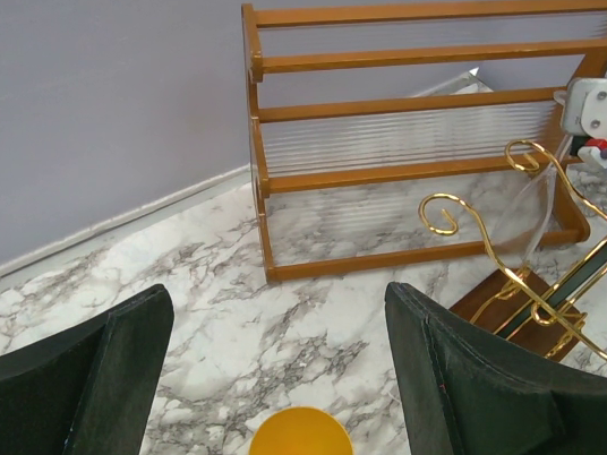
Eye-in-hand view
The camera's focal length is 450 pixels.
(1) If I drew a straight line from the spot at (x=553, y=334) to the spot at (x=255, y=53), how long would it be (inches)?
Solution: That's roughly 20.1 in.
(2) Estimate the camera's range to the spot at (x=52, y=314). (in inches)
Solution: Maybe 22.9 in.
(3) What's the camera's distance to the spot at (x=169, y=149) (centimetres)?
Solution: I'd estimate 65.3 cm.
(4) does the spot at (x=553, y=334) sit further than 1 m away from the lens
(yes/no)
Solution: no
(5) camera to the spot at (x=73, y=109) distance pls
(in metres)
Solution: Roughly 0.528 m.
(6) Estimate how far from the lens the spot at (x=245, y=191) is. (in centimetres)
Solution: 72.2 cm from the camera.
